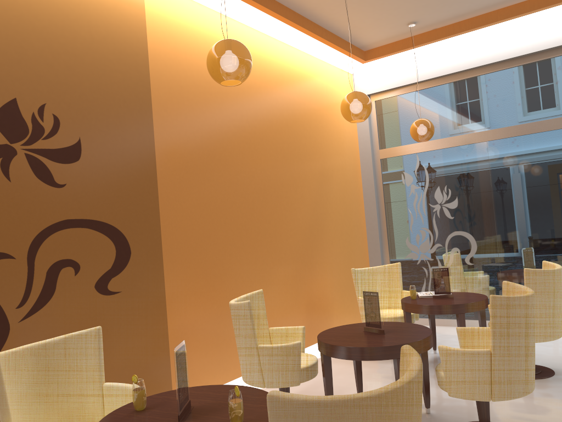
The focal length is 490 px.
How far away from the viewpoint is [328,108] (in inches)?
271

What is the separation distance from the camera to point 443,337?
6230mm

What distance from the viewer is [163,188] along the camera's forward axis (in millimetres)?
4310

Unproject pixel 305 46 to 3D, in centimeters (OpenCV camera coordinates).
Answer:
(32, -212, 631)

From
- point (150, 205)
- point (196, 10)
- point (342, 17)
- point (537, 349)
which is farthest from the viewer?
point (342, 17)

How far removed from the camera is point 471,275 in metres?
6.67

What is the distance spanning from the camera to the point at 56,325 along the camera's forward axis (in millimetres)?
3408

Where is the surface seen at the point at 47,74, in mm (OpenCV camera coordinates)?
(-1692, -988, 3527)

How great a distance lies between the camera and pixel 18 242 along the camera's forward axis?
128 inches

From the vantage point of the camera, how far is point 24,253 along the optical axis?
328cm

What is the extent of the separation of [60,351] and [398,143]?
18.5 feet

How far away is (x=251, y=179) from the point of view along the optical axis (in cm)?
532

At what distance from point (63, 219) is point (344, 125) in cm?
468

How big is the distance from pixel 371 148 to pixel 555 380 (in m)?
4.11

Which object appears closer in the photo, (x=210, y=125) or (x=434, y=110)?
(x=210, y=125)

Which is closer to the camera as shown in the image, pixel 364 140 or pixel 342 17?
pixel 342 17

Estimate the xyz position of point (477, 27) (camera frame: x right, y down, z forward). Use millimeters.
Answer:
(2455, -2290, 6089)

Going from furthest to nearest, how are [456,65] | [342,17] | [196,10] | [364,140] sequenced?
1. [364,140]
2. [456,65]
3. [342,17]
4. [196,10]

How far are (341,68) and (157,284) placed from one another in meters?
4.62

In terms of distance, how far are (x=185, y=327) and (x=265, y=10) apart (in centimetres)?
333

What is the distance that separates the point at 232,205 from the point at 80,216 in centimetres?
173

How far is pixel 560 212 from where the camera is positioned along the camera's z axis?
19.8ft

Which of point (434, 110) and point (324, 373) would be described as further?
point (434, 110)
